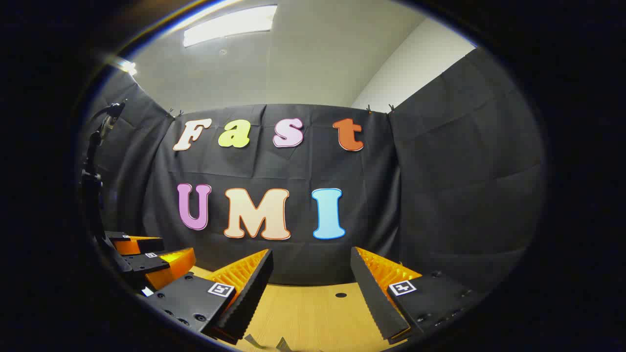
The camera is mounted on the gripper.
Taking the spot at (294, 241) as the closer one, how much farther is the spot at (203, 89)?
approximately 875 mm

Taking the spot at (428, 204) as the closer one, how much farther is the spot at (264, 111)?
approximately 294 mm

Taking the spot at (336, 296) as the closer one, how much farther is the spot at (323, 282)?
approximately 108 mm

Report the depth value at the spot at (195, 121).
approximately 864 mm

